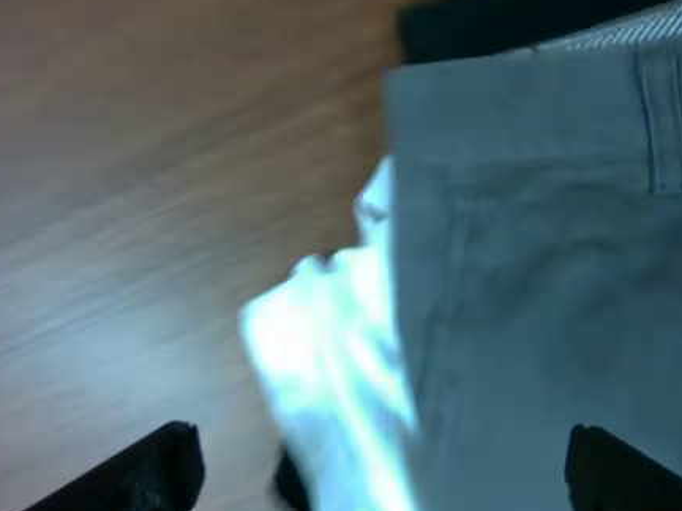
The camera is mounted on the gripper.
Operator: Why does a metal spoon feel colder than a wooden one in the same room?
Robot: Metal conducts heat away from your hand faster than wood does.
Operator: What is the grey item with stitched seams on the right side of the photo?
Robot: A garment, likely trousers or shorts
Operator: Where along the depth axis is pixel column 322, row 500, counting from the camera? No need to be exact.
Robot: Roughly 20 centimetres.
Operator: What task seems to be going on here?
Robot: The gripper seems to be handling or sorting clothes, though the exact task isn't clear.
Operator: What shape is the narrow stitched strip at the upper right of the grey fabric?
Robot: A long, thin rectangle
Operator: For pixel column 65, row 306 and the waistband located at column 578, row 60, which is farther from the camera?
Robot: Pixel column 65, row 306 sits farther back.
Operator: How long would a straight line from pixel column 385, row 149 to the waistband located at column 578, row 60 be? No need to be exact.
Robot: 8 centimetres or so.
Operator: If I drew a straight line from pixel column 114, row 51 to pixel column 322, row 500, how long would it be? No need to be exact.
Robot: Somewhere around 21 centimetres.
